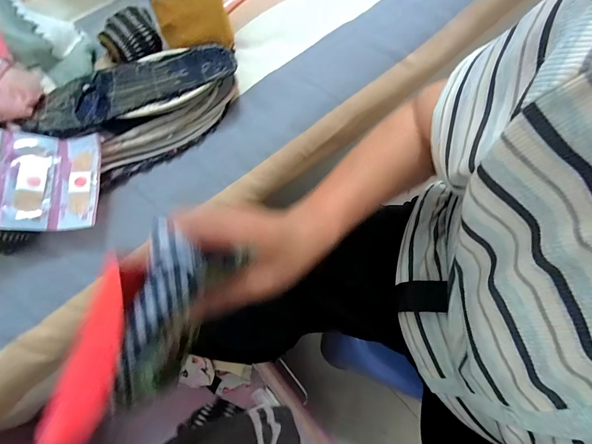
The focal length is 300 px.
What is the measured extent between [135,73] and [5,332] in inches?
11.01

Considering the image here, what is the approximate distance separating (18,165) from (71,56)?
17.9cm

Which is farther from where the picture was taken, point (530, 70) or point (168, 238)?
point (530, 70)

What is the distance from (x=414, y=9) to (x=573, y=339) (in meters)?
0.409

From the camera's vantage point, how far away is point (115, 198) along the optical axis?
0.317 meters

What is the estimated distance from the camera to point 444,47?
1.354 ft

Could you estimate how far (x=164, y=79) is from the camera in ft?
1.052

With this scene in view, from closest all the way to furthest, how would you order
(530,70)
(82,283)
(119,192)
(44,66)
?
1. (530,70)
2. (82,283)
3. (119,192)
4. (44,66)

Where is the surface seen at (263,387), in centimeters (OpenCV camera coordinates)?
(-6.1, 30.7, 56.6)

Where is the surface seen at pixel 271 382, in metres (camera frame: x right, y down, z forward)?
(-0.046, 0.295, 0.559)

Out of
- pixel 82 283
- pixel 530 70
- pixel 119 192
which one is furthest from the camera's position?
pixel 119 192

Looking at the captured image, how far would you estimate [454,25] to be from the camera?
0.401 meters

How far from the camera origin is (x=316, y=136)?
363mm

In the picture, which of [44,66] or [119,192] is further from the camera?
[44,66]

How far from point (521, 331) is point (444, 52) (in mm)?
386

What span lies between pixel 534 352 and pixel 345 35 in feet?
1.252

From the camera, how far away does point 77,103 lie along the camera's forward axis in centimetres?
31.3

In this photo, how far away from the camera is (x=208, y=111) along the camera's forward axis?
1.117 feet

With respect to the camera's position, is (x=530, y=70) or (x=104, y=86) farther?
(x=104, y=86)

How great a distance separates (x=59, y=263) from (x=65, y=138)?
4.87 inches

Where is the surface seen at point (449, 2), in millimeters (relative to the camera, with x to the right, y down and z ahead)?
(201, -287, 398)

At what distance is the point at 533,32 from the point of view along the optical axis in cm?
17.6

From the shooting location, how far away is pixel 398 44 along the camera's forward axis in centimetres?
38.7
